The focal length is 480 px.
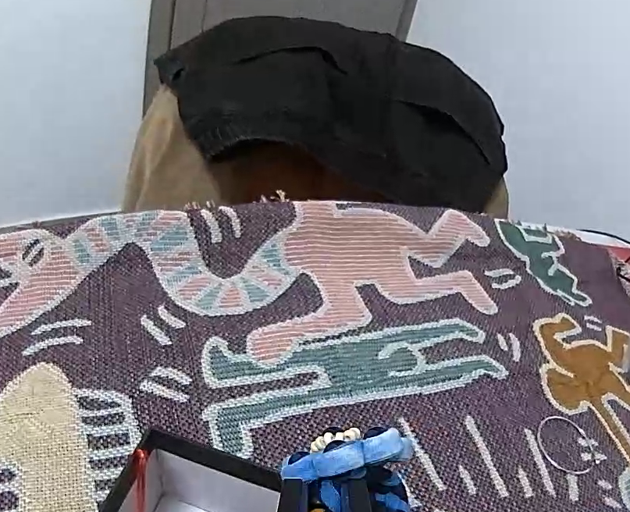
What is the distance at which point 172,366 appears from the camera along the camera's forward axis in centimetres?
28.3

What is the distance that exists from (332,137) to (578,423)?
1.419ft

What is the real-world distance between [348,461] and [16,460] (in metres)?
0.203

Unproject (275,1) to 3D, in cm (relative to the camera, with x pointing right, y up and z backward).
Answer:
(-12.7, 84.5, -141.2)

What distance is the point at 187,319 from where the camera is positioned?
1.052 ft

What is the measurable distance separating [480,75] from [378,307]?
120.7cm

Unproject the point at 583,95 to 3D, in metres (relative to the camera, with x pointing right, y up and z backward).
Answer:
(0.632, 0.425, -0.995)

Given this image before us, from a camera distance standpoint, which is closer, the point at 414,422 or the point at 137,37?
the point at 414,422

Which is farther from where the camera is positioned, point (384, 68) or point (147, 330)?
point (384, 68)

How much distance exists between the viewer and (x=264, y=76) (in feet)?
1.783

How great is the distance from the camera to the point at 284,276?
1.243 feet

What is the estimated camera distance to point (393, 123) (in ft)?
1.988

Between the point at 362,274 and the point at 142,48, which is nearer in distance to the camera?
the point at 362,274

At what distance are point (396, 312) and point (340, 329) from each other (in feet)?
0.179

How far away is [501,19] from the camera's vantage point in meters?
1.211

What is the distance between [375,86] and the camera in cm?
60.5

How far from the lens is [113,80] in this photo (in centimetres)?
136.9
